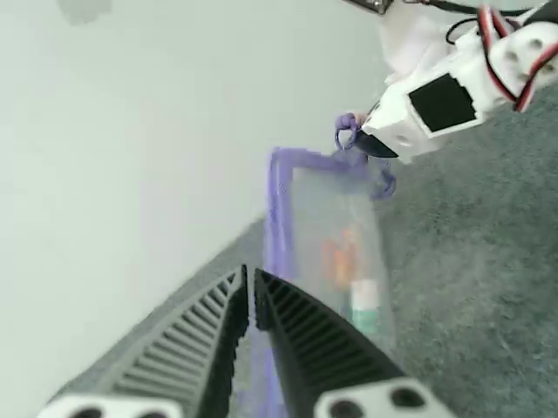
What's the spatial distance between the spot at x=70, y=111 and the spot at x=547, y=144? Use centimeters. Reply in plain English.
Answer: The spot at x=547, y=144 lies at a distance from the spot at x=70, y=111 of about 54.4 cm.
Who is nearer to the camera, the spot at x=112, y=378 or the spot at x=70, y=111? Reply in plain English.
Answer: Comparing the spot at x=112, y=378 and the spot at x=70, y=111, the smaller distance from the camera belongs to the spot at x=112, y=378.
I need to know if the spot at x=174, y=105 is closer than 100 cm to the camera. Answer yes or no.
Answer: Yes
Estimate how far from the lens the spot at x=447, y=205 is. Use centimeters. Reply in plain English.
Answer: The spot at x=447, y=205 sits 45.0 cm from the camera.
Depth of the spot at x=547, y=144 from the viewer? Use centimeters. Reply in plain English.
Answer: The estimated depth of the spot at x=547, y=144 from the camera is 45.4 cm.
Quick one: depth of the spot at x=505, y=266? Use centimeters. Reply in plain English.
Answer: From where the picture was taken, the spot at x=505, y=266 is about 36.1 cm away.
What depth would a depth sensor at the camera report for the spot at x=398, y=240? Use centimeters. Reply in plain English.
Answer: Seen from the camera, the spot at x=398, y=240 lies at a depth of 44.2 cm.
